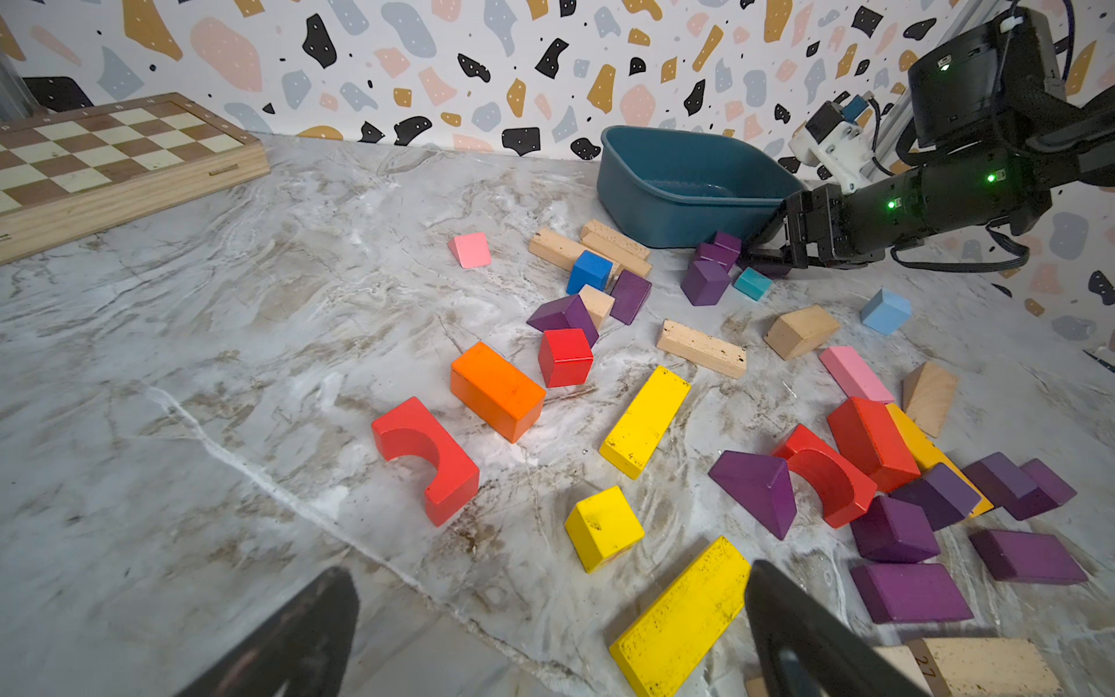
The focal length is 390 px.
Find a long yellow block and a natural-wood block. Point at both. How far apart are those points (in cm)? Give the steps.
Long yellow block: at (664, 645), depth ≈ 18.3 cm
Natural-wood block: at (803, 330), depth ≈ 34.5 cm
Difference in the image plane ≈ 22.6 cm
Depth difference = 34.5 - 18.3 = 16.2 cm
Distance = √(difference in the image plane² + depth difference²) = √(22.6² + 16.2²) = 27.8 cm
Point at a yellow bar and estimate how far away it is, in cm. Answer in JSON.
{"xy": [927, 453], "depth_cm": 30.0}
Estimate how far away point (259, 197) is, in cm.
34.5
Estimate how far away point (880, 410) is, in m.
0.30
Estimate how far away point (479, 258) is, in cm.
35.1
